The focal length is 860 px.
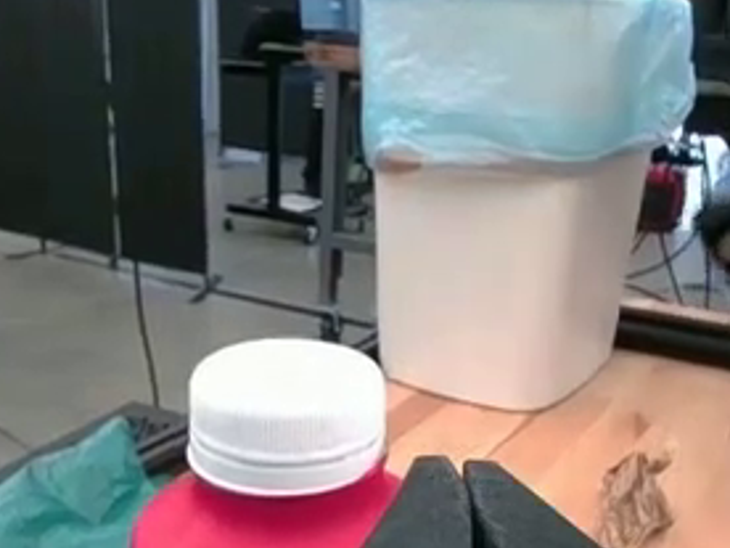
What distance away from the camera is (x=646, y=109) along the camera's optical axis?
51.1cm

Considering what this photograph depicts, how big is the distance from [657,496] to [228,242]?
13.225ft

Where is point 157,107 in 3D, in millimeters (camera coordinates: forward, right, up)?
(3463, -812, 645)

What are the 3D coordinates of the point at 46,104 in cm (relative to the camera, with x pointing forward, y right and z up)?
(367.3, -132.1, 69.4)

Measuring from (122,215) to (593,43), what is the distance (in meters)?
3.440

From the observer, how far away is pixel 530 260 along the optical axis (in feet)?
1.814

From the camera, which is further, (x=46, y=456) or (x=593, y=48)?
(x=593, y=48)

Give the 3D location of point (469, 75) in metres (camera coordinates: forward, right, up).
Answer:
(0.517, 0.062, 0.116)

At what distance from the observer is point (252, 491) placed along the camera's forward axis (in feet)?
0.518

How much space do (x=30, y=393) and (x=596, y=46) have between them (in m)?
2.372

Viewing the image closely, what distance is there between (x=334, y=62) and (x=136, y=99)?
3.562 ft

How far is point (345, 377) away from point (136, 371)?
8.646ft

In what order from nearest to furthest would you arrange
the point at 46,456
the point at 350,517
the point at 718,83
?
the point at 350,517, the point at 46,456, the point at 718,83

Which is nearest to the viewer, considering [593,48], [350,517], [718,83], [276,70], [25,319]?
[350,517]

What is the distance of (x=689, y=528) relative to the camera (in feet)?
1.475

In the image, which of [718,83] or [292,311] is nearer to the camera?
[718,83]

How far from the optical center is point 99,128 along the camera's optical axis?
3.604 m

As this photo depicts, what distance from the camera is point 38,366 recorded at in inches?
106.25

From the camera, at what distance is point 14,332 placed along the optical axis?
2.979 m

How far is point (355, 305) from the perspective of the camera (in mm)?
3391

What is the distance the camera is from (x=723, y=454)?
0.538 m

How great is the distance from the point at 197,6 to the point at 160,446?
9.860ft
